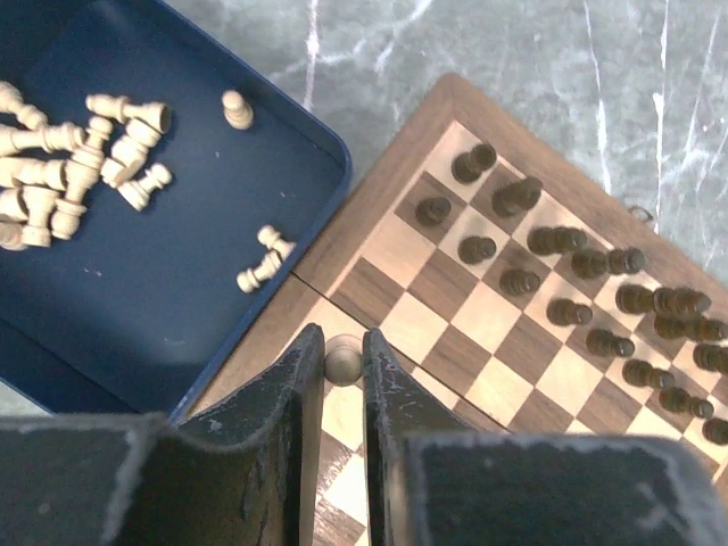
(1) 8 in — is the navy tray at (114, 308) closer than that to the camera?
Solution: No.
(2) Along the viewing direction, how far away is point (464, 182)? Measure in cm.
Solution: ~27.0 cm.
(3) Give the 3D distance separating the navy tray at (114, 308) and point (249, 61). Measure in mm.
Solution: ~162 mm.
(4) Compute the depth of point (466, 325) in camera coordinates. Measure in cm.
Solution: ~27.2 cm.
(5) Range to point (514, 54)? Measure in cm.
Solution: ~30.1 cm.
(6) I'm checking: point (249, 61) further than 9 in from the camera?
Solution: Yes.
